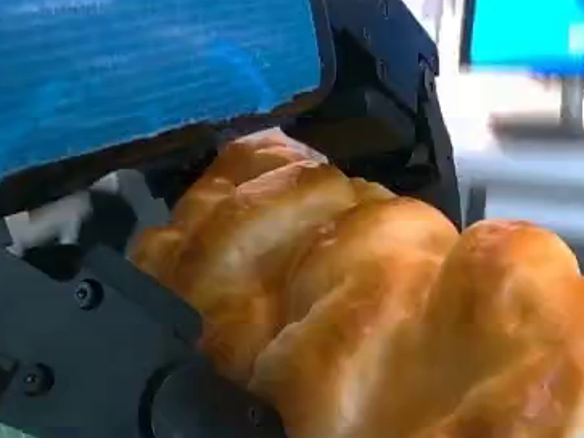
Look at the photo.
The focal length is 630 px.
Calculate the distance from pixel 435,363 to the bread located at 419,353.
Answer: 3mm.
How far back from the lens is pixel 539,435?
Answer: 97mm.
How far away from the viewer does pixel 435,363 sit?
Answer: 109mm.
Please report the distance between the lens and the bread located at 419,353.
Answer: 110mm.
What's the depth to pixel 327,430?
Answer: 108mm.
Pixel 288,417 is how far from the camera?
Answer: 111mm.
